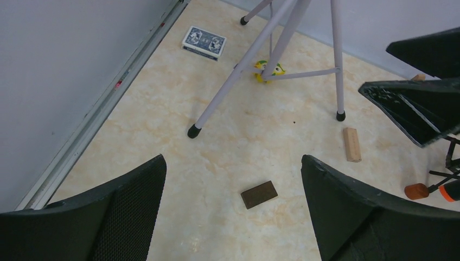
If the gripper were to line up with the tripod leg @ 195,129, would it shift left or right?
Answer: left
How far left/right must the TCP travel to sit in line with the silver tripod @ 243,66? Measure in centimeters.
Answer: 1.5 cm to the right
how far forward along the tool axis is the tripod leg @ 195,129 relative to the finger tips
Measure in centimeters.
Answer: 19.8 cm
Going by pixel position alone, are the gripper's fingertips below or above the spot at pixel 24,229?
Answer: above
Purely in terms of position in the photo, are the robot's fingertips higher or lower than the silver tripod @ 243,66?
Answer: lower
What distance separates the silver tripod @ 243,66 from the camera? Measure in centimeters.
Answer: 36.6 cm
